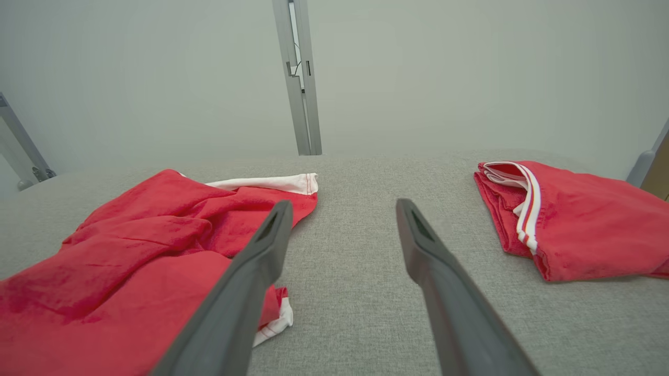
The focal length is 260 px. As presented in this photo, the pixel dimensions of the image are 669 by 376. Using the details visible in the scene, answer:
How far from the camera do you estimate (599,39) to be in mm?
569

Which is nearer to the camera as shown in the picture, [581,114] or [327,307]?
[327,307]

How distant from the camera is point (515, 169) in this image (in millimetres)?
293

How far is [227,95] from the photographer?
730 millimetres

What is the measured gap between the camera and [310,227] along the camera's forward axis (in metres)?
0.285

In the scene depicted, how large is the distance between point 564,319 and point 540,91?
0.670m

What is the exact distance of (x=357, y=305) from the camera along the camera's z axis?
0.684 ft

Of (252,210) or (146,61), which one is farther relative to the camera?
(146,61)

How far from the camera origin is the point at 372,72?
663mm

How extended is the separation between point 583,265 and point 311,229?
0.244 m

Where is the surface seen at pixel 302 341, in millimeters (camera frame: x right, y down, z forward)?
(-23, 114, 189)

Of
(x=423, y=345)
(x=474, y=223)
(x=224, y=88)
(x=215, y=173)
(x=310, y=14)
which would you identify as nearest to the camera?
(x=423, y=345)

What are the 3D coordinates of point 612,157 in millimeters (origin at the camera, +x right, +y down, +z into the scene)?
(800, -84, 707)

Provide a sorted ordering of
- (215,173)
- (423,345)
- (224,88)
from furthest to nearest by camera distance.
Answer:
(224,88), (215,173), (423,345)

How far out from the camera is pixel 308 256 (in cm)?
25.3

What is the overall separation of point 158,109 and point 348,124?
22.78 inches

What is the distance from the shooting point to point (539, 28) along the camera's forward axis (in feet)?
1.886

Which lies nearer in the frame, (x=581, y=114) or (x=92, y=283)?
(x=92, y=283)

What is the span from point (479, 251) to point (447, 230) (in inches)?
1.43

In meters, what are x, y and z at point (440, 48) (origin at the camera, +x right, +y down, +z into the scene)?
(0.259, -0.335, 0.619)

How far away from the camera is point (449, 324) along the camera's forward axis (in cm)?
6.2

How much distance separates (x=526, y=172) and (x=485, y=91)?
1.584 ft

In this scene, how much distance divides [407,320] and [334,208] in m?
0.150
